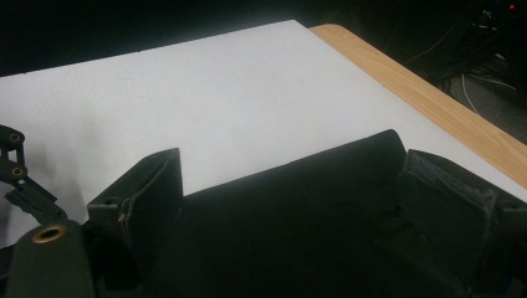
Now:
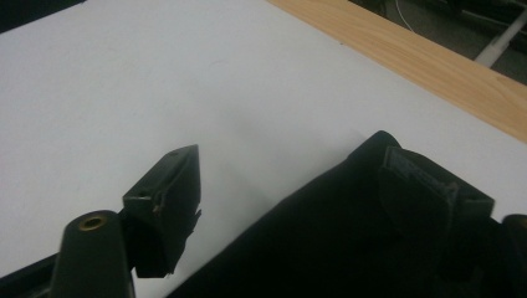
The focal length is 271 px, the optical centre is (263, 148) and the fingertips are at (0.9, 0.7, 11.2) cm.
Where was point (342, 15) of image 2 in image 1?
[391, 72]
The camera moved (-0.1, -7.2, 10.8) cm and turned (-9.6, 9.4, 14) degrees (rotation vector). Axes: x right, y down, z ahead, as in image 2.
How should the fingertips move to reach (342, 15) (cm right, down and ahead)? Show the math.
Same point in image 1: (391, 72)
Lens distortion: small
Without the rotation = (391, 72) rotated by (9.6, -9.4, -14) degrees = (320, 2)
Parallax in x = 320 - 342 = -22 px
Pixels from centre = 320 - 263 = 57 px
Depth = (focal length * move right - pixels from centre * move ahead) / parallax = (271 * (-0.1) - 57 * 10.8) / (-22) = (-27.1 - 615.6) / (-22) = -642.7 / (-22) = 29.2 cm
Right of the camera ≈ 8.6 cm
Down from the camera ≈ -14.5 cm
Offset = (right, down, depth) - fingertips = (8.6, -14.5, 29.2) - (0.9, 0.7, 11.2) = (7.7, -15.2, 18.0) cm
Between the fingers? no
